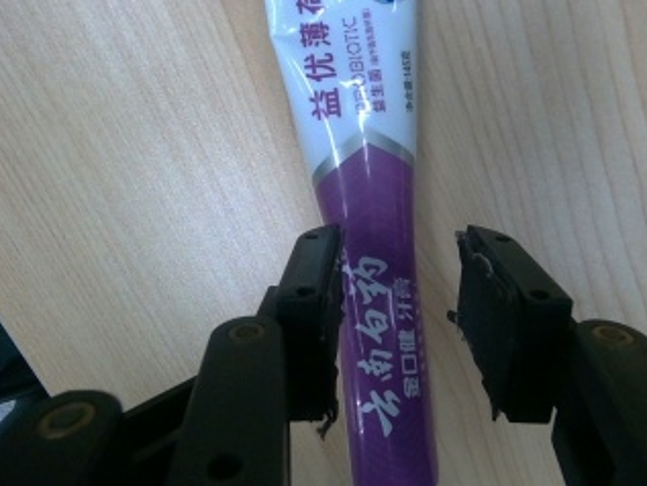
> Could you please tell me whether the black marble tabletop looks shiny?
The tabletop is actually pale with a wood grain, not black marble.
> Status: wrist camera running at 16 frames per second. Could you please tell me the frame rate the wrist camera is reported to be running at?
The wrist camera is reported to be running at 16 frames per second.
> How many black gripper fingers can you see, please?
Two fingers
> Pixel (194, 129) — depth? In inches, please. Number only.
5.6
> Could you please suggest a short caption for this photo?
Toothpaste tube between gripper jaws
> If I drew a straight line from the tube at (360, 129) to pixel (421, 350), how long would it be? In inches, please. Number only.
2.6
